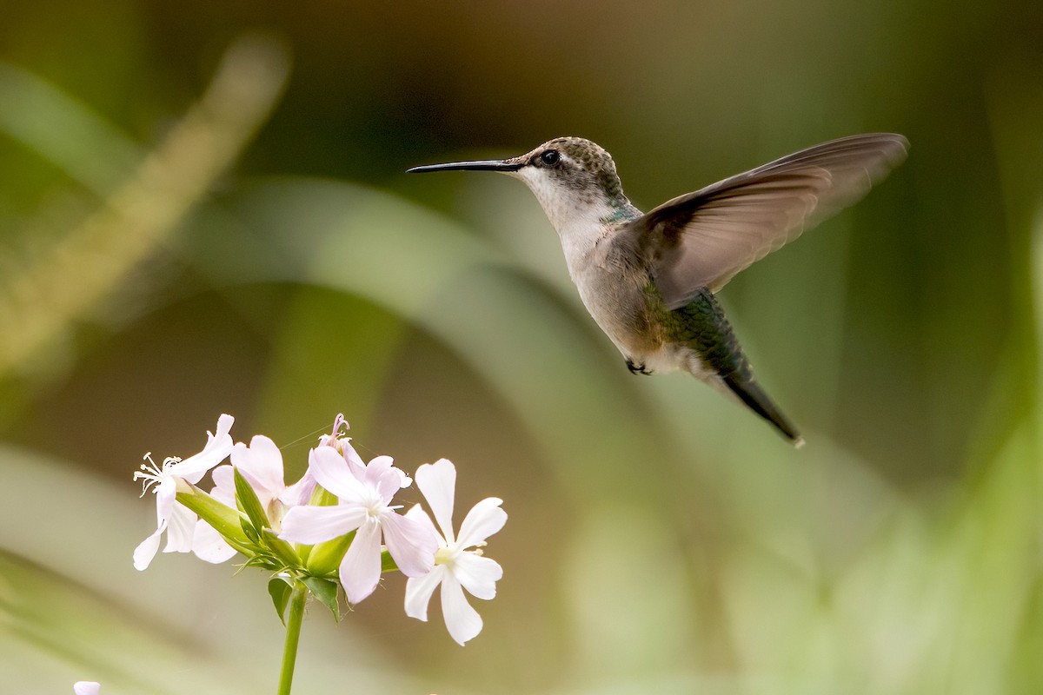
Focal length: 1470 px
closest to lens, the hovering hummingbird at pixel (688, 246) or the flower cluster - The flower cluster.
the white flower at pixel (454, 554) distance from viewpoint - 23.6 centimeters.
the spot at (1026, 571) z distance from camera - 38.6 centimeters.
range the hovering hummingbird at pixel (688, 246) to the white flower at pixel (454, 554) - 8.1 centimeters.
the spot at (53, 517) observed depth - 38.3 centimeters.
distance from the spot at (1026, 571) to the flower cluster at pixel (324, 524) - 23.9 centimeters.
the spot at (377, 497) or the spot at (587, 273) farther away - The spot at (587, 273).
